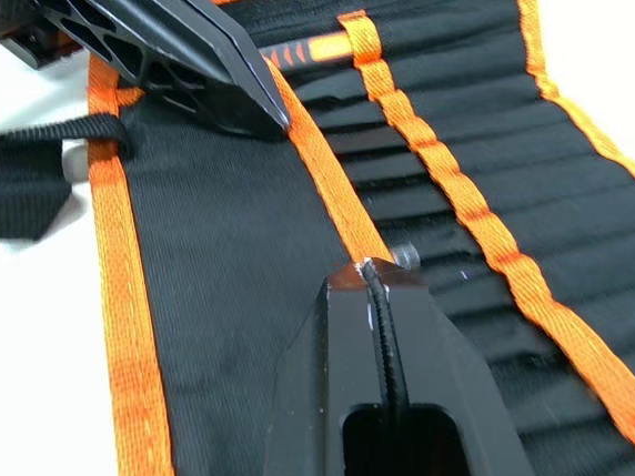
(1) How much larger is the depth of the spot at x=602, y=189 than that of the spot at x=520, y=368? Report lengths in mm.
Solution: 33 millimeters
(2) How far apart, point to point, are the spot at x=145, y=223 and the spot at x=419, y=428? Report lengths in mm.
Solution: 88 millimeters
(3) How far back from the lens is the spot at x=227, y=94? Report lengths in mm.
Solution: 124 millimeters
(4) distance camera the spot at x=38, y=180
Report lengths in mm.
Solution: 120 millimeters
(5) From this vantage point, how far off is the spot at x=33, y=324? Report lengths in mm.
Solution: 102 millimeters
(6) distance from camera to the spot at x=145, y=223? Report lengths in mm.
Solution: 116 millimeters
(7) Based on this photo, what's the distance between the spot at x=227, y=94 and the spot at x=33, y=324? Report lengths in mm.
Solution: 77 millimeters
